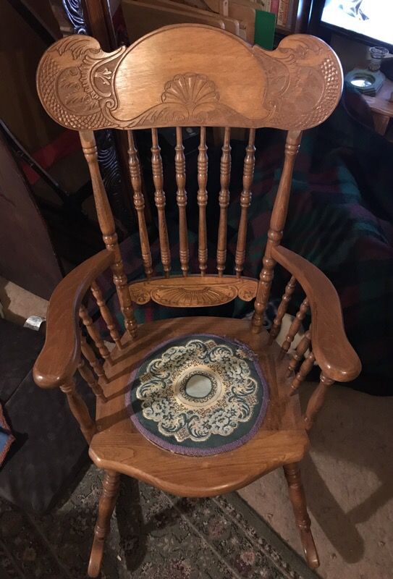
Query: Tell me the distance from the camera to the wooden chair back post @ 108,229.
Result: 142cm
Query: Tell me the distance from the camera to pixel 54,471.
Result: 178cm
Query: Tell me the distance from the camera to the shell carving @ 193,292.
Result: 155cm
